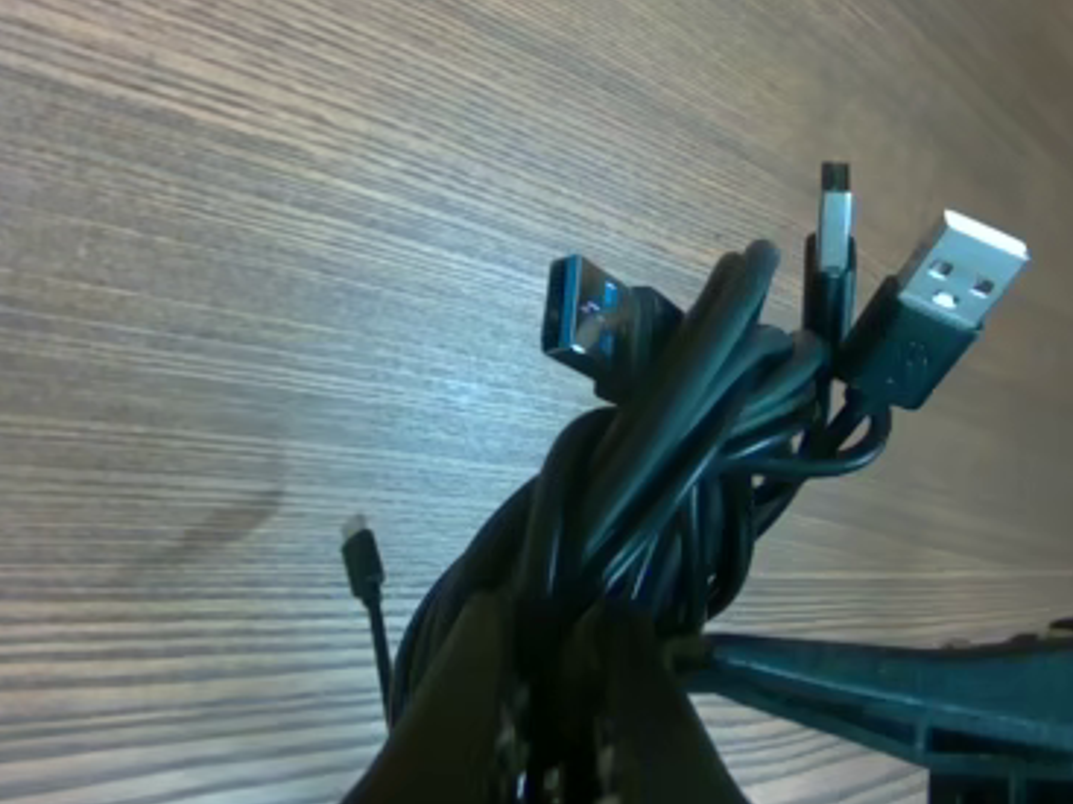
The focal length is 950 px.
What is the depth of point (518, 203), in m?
0.310
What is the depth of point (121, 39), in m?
0.225
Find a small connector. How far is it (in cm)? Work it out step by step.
Location: (925, 317)
Endpoints: (871, 396), (985, 226)
Apparent span = sqrt((985 - 871)^2 + (396 - 226)^2) = 205 px
Physical span ≈ 3.0 cm
Distance from the camera = focal length * physical span / apparent span = 950 * 3.0 / 205 = 13.9 cm
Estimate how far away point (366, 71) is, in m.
0.268
